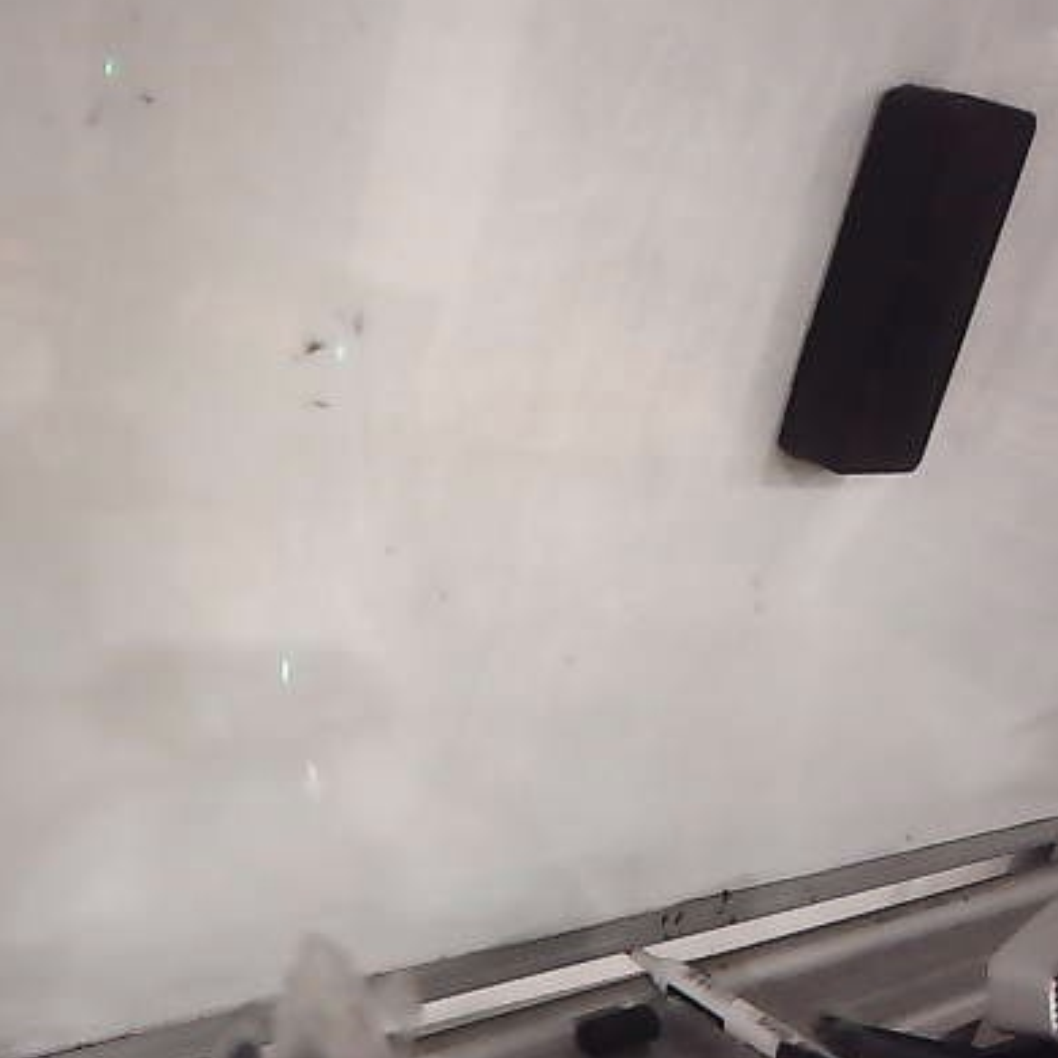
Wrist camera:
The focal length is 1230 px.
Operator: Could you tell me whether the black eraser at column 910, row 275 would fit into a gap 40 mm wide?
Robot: No
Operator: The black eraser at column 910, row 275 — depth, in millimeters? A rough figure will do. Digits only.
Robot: 405
